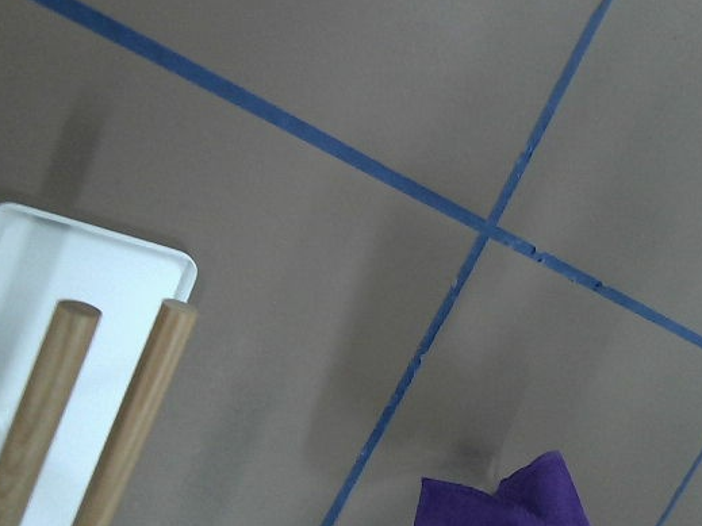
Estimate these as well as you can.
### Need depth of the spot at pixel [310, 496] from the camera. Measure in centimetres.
45.1cm

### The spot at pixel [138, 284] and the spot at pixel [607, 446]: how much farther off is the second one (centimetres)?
22.9cm

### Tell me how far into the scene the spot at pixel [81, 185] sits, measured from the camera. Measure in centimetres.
32.4cm

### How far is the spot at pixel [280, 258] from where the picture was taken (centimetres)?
38.4cm

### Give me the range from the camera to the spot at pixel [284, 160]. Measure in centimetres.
36.6cm

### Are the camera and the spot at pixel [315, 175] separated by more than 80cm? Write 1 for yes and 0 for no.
0

